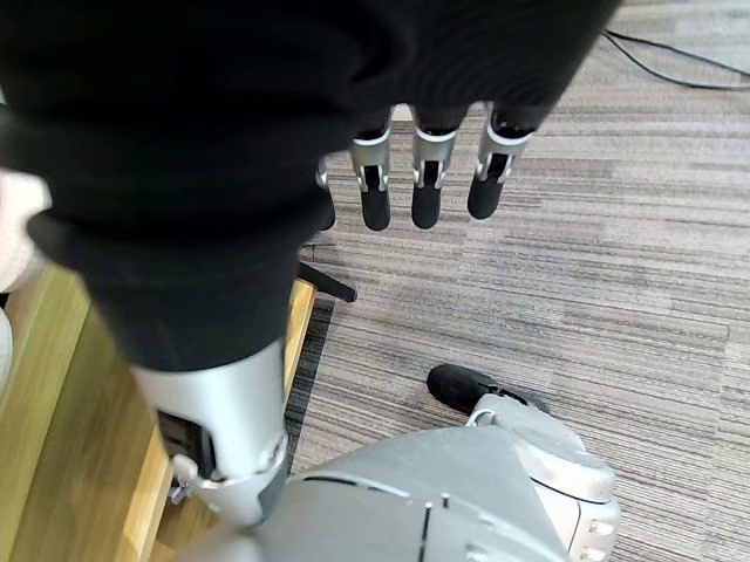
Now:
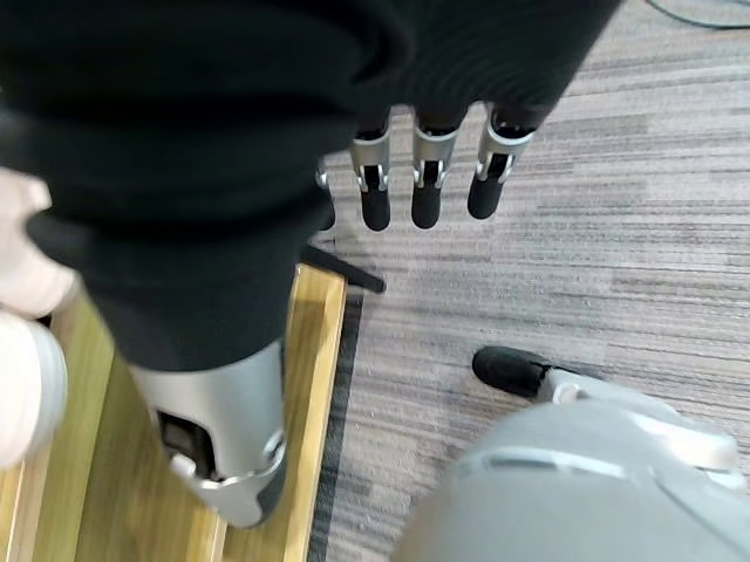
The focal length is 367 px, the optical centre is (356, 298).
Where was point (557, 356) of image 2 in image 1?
[506, 379]
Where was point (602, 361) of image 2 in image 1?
[547, 388]
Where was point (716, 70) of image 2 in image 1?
[683, 125]
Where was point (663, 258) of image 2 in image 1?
[613, 296]
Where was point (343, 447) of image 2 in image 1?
[298, 449]
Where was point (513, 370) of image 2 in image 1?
[463, 389]
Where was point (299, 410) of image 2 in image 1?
hidden
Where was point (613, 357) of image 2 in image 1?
[557, 386]
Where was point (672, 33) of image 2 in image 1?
[646, 86]
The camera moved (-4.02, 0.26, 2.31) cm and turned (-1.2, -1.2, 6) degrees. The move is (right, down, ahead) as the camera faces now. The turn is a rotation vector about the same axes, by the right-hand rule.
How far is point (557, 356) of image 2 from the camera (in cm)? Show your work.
Match in image 1: (506, 379)
Lens distortion: small
With the camera's turn undone = (506, 379) rotated by (1.2, 1.2, -6) degrees = (522, 355)
Shift in x = 522 - 557 = -35 px
Pixels from centre = 522 - 356 = 166 px
Depth = (focal length * move right - pixels from centre * move ahead) / shift = (367 * (-4.02) - 166 * 2.31) / (-35) = (-1475.34 - 383.46) / (-35) = -1858.8 / (-35) = 53.1 cm
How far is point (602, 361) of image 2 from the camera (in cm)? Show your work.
Match in image 1: (547, 388)
Lens distortion: small
With the camera's turn undone = (547, 388) rotated by (1.2, 1.2, -6) degrees = (564, 360)
Shift in x = 564 - 602 = -38 px
Pixels from centre = 564 - 356 = 208 px
Depth = (focal length * move right - pixels from centre * move ahead) / shift = (367 * (-4.02) - 208 * 2.31) / (-38) = (-1475.34 - 480.48) / (-38) = -1955.82 / (-38) = 51.5 cm
